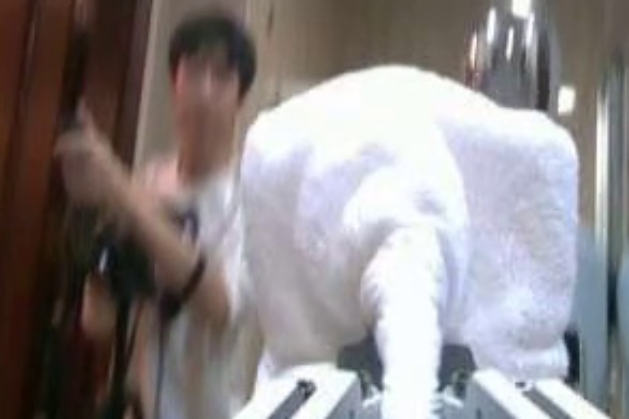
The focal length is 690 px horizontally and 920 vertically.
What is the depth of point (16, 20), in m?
1.941
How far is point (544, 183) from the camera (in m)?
0.217
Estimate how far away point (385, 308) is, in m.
0.175
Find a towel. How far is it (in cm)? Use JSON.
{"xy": [417, 190], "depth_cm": 19.1}
